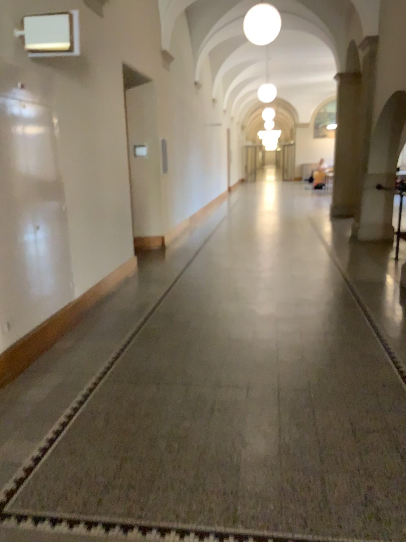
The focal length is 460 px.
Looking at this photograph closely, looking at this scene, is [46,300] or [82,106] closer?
[46,300]

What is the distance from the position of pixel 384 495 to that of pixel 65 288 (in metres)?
3.09

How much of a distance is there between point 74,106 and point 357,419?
360 cm

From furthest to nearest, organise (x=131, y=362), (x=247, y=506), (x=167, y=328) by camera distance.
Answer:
1. (x=167, y=328)
2. (x=131, y=362)
3. (x=247, y=506)

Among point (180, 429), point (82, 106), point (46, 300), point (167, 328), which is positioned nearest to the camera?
point (180, 429)

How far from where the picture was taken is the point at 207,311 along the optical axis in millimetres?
4504

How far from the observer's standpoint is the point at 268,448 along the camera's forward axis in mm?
2361

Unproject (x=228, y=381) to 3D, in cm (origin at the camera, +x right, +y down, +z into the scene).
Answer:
(18, 79, 311)

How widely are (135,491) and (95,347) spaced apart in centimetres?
175

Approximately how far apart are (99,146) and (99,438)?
3.40 metres

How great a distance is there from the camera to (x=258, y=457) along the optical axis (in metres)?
2.30

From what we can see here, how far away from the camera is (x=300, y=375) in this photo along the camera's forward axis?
124 inches

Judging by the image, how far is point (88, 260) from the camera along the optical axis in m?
4.70

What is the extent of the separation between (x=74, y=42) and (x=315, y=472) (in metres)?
3.20

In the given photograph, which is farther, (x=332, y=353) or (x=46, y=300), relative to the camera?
(x=46, y=300)

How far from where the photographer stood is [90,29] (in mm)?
4613

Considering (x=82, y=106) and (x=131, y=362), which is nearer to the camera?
(x=131, y=362)

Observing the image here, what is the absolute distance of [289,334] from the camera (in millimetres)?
3869

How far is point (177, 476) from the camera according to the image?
85.6 inches

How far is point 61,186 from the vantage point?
13.3ft

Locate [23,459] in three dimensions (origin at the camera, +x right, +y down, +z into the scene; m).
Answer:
(-0.92, 1.00, 2.34)

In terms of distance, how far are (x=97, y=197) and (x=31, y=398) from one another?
253cm

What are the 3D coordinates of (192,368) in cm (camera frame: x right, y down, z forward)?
(-7, 75, 331)
